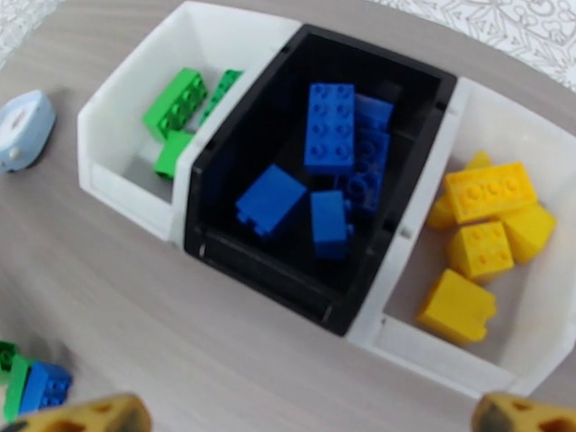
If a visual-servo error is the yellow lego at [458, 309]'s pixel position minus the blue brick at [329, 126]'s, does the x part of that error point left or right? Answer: right
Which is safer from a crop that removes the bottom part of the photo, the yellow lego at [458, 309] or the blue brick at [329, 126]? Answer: the blue brick
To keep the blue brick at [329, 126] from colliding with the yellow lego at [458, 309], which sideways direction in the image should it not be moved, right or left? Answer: right
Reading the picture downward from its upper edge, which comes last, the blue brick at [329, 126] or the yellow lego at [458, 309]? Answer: the yellow lego
